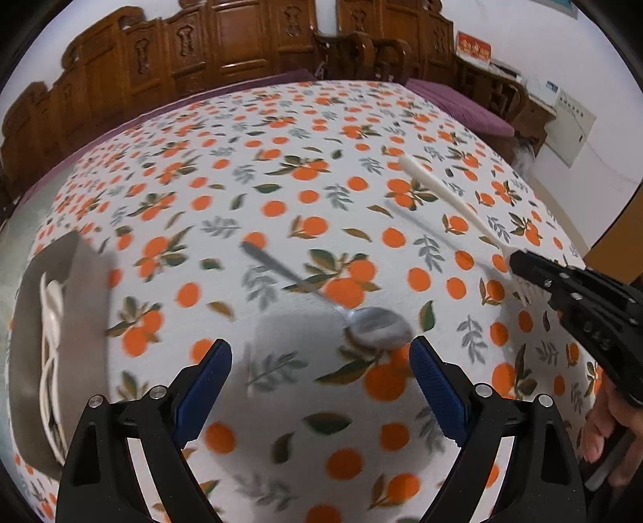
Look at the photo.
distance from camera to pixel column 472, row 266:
19 centimetres
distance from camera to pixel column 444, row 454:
11 centimetres
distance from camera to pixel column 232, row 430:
12 centimetres
